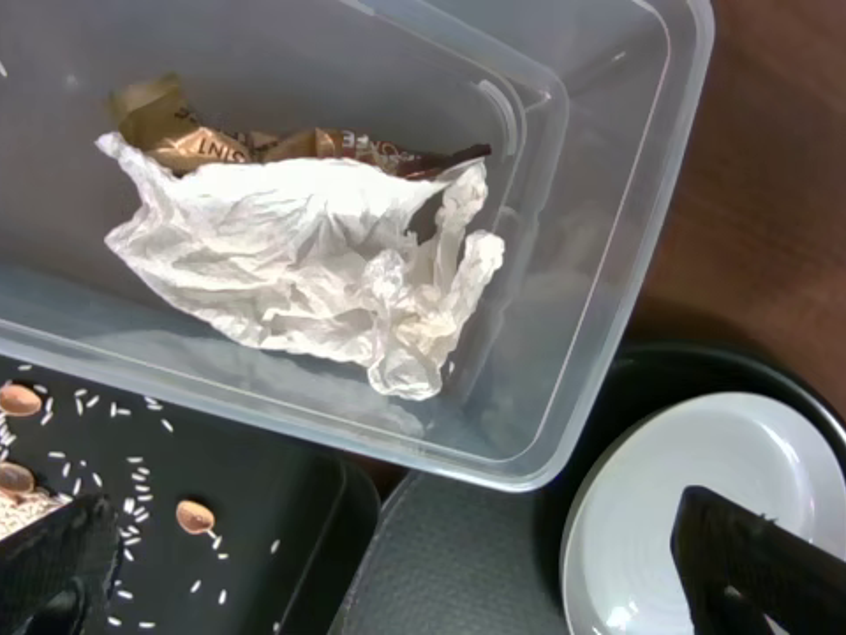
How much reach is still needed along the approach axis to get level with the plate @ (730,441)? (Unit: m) 0.198
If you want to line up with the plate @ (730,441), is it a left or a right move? right
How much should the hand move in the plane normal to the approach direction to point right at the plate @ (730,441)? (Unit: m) right: 0.194, down: 0.140
